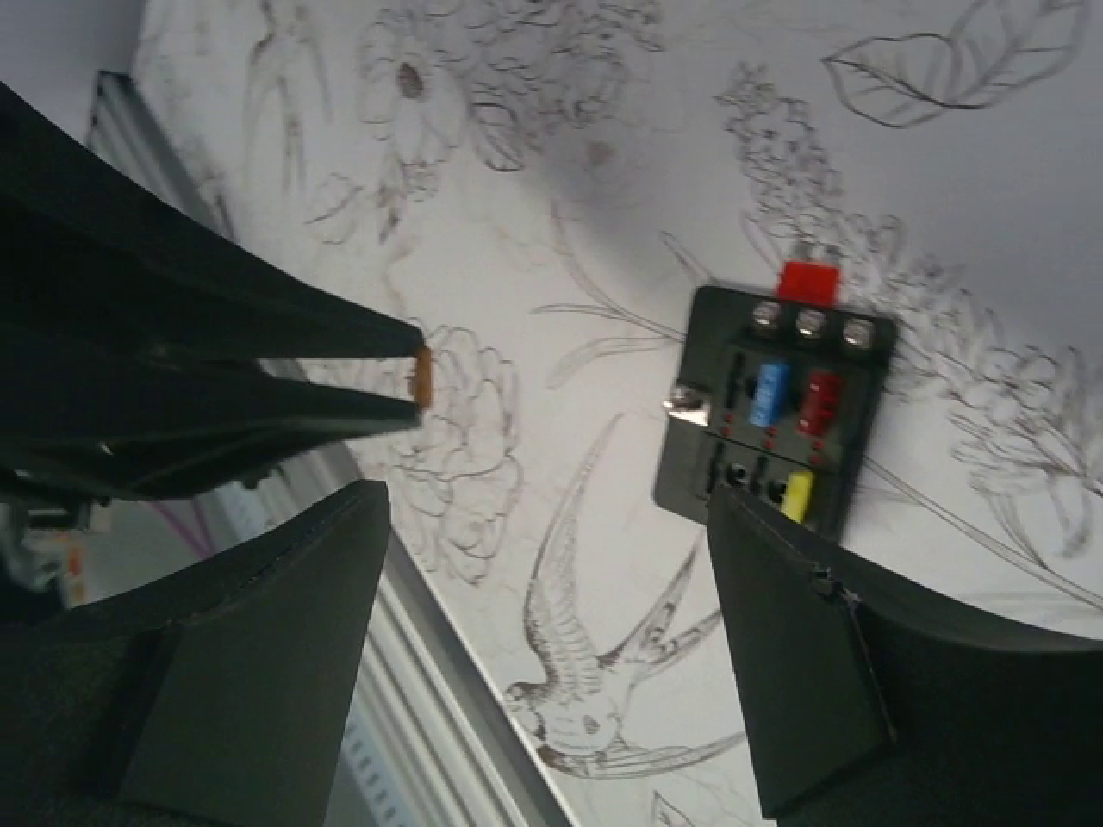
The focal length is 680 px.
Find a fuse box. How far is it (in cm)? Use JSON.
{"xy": [771, 405], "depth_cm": 20.3}
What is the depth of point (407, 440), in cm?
36.8
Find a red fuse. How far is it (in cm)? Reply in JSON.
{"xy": [824, 386], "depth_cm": 19.5}
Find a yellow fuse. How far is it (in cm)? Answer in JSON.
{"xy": [798, 490], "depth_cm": 20.1}
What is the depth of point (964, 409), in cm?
19.7
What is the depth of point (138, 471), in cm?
17.4
